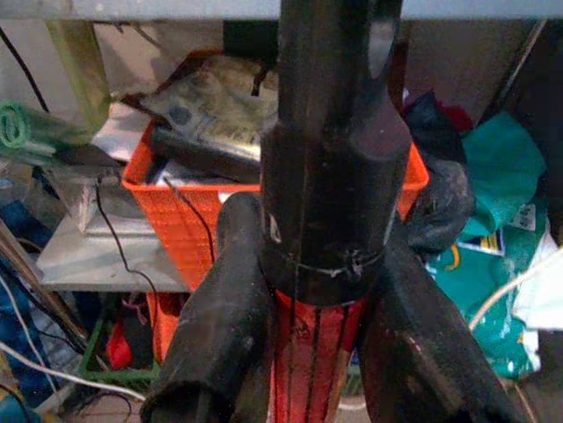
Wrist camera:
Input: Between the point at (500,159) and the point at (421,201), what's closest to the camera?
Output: The point at (421,201)
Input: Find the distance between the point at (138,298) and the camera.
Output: 0.702 m
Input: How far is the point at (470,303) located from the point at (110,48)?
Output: 0.692 m
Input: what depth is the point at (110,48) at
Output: 0.612 m
